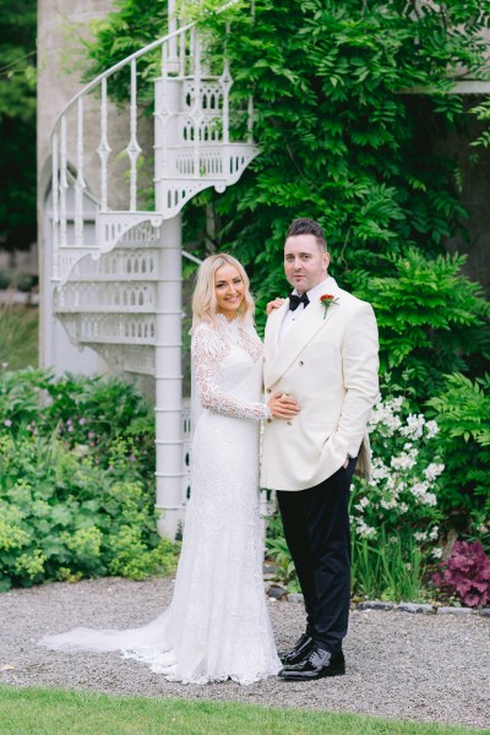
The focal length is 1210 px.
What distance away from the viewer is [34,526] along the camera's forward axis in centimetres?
777

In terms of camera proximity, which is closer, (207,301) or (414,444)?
(207,301)

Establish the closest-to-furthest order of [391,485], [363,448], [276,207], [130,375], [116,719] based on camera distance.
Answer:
[116,719] → [363,448] → [391,485] → [276,207] → [130,375]

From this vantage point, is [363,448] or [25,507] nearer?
[363,448]

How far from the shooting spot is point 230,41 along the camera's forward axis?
8.23 m

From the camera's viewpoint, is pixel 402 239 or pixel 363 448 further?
pixel 402 239

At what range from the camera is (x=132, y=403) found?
993 centimetres

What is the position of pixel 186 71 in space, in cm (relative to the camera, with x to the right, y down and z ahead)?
(-43, -221, 907)

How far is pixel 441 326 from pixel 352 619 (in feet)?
7.54

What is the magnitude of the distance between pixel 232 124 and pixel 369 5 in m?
1.30

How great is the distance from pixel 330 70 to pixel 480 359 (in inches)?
93.8

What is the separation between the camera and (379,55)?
27.2 ft

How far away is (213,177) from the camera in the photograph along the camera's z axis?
8328mm

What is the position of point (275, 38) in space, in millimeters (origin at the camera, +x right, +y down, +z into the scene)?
(205, -2242, 8273)

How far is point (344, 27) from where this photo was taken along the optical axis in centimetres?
827

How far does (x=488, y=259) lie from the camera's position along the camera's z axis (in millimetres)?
9773

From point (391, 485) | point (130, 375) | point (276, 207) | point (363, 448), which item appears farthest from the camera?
point (130, 375)

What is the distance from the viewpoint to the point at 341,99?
8352mm

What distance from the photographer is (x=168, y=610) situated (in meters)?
6.11

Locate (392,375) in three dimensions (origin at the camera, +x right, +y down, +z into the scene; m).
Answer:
(1.02, 0.06, 8.40)

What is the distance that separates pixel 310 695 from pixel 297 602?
199 centimetres

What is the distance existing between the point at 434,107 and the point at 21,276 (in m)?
16.5

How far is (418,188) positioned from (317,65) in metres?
1.27
